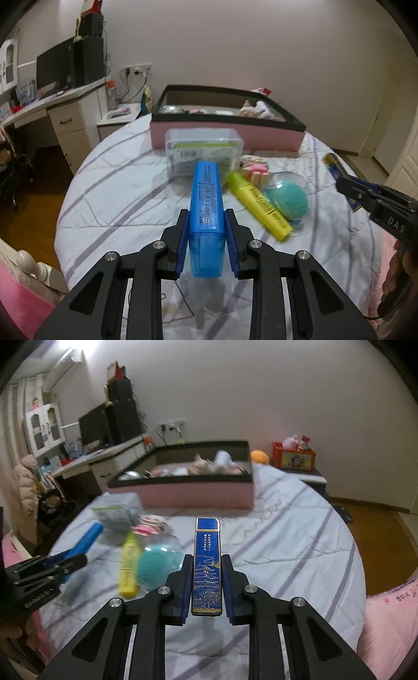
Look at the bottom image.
camera proximity the surface at x=83, y=616 vs the round bed at x=300, y=536 - The surface at x=83, y=616
viewer distance to the red toy box at x=294, y=459 - 99 cm
the surface at x=133, y=592 camera distance - 14 cm
farther from camera (the surface at x=294, y=535 vs the surface at x=280, y=606) - The surface at x=294, y=535
the surface at x=321, y=556 distance from viewpoint - 15 cm
farther object (the surface at x=147, y=434 | the surface at x=183, y=654) - The surface at x=147, y=434
the round bed at x=300, y=536 / the red toy box at x=294, y=459 distance - 106 cm
the surface at x=133, y=592 to the surface at x=294, y=535 straight line - 20 cm
